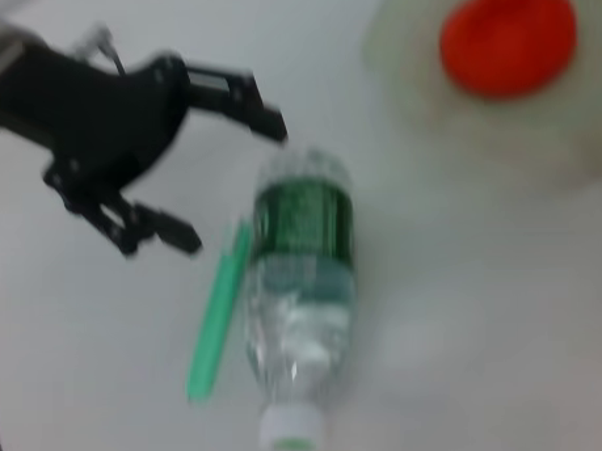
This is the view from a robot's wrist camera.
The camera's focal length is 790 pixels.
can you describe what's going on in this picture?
a black robotic gripper is reaching in from the upper left over a pale surface. near it are a clear plastic bottle with a green label and a thin green stick-like object. a round red thing sits on something pale in the upper right, and the whole photo is pretty blurry.
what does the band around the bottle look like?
it's a dark green label wrapped around the clear plastic.
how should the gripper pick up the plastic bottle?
gently around the middle, without squeezing hard
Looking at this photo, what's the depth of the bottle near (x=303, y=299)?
16.0 inches.
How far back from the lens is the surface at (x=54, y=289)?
21.8 inches.
